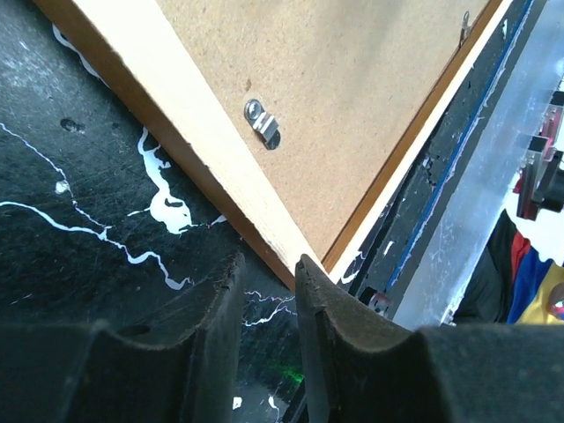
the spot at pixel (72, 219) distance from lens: 103 mm
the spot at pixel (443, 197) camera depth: 391 mm
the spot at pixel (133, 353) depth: 41 mm
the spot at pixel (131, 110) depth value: 104 mm
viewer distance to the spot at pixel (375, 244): 306 mm
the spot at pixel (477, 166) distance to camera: 464 mm
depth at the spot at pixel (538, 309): 1012 mm
